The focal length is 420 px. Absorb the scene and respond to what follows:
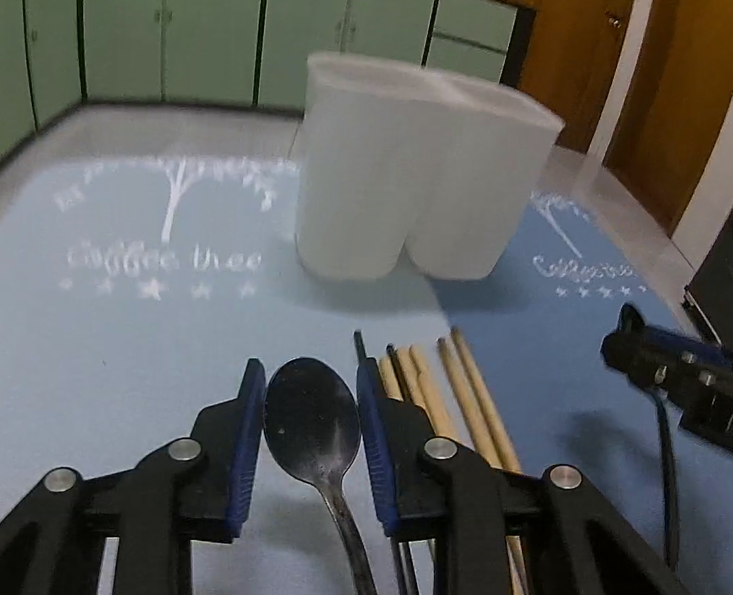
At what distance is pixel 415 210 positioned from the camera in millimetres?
245

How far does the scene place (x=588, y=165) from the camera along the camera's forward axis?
2.303m

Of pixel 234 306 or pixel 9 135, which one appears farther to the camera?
pixel 9 135

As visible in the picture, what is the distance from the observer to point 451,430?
0.626 ft

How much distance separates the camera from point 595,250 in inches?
14.34

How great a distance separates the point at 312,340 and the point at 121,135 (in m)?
1.696

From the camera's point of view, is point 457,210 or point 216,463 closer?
point 216,463

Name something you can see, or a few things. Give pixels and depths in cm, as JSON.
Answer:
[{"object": "metal spoon", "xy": [312, 429], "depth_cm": 11.5}, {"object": "chopsticks", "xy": [466, 401], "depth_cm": 20.7}, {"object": "pale blue mat", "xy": [51, 343], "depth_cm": 17.2}, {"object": "white holder", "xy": [413, 180], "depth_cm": 22.1}]

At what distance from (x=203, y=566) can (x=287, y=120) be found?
1897 millimetres

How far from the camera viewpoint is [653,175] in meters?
2.077

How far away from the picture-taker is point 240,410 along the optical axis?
97mm

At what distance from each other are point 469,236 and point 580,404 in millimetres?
127

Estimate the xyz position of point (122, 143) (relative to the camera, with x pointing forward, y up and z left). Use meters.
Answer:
(1.365, 0.601, 0.956)

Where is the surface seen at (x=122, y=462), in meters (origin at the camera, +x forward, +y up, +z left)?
(0.144, -0.073, 0.099)

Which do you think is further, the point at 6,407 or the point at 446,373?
the point at 446,373

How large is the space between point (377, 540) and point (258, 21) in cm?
187.9

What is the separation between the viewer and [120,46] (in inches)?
56.67

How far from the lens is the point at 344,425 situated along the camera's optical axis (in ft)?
0.381
